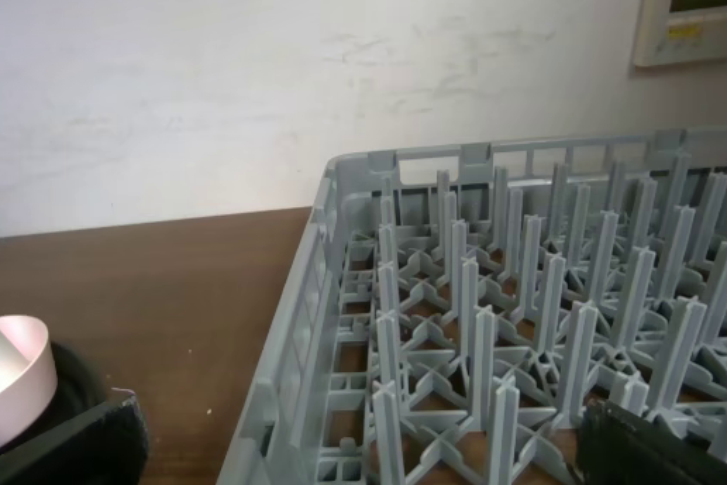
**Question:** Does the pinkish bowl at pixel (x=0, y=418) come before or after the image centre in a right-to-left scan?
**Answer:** after

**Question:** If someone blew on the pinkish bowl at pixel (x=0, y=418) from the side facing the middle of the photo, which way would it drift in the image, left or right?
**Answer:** left

